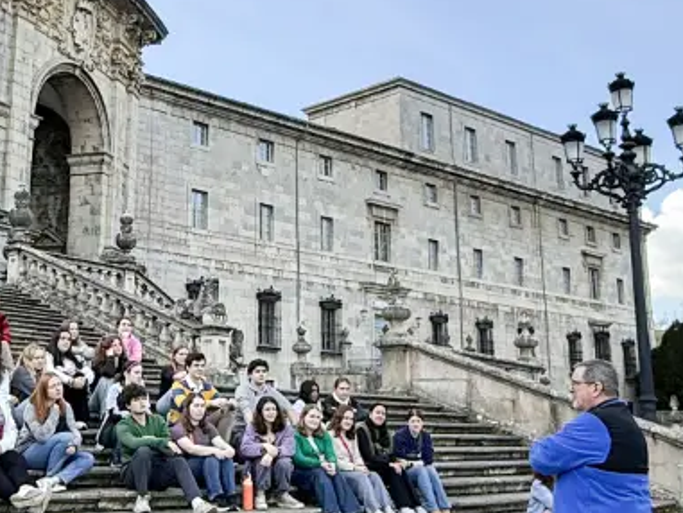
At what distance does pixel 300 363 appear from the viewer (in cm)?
2992

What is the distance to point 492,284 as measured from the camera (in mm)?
40410

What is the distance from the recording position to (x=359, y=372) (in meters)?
25.5

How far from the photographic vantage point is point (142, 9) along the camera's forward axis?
77.6 feet

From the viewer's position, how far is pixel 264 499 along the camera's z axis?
8.62 metres

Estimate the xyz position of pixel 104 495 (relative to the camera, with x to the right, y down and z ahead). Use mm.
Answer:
(-2065, 2098, 7319)

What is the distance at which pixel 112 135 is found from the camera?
72.7 ft

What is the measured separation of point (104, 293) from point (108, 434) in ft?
23.4

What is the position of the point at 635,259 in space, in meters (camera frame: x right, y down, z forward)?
(4.04, 0.01, 13.50)

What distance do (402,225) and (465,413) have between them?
69.3 ft

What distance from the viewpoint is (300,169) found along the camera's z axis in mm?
32210

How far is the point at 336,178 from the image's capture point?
33628mm

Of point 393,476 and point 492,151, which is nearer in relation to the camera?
point 393,476

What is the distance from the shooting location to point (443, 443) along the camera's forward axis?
514 inches

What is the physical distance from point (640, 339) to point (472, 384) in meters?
2.93

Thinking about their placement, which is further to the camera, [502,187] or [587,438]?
[502,187]

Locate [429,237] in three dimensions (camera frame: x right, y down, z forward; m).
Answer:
(3.41, -0.83, 37.43)

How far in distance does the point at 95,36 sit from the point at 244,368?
10206 mm

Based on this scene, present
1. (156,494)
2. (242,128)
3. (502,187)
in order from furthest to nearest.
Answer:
(502,187)
(242,128)
(156,494)

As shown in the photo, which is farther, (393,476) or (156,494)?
(393,476)

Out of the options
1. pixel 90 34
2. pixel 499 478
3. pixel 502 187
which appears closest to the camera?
pixel 499 478

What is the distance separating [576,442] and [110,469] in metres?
4.79

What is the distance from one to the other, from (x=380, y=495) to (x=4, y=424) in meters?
4.00
